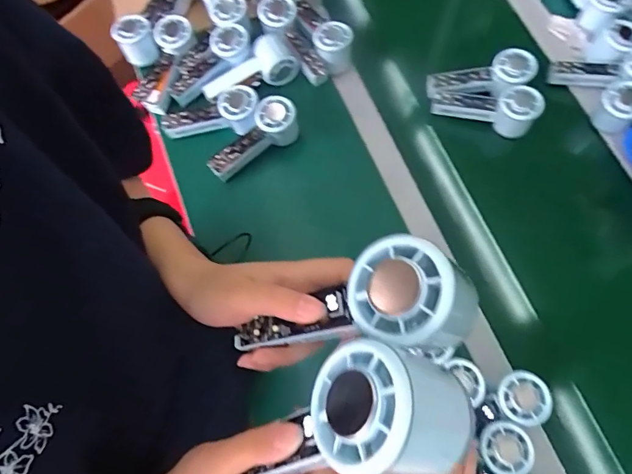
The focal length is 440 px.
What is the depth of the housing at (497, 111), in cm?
67.9
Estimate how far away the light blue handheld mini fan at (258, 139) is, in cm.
66.0
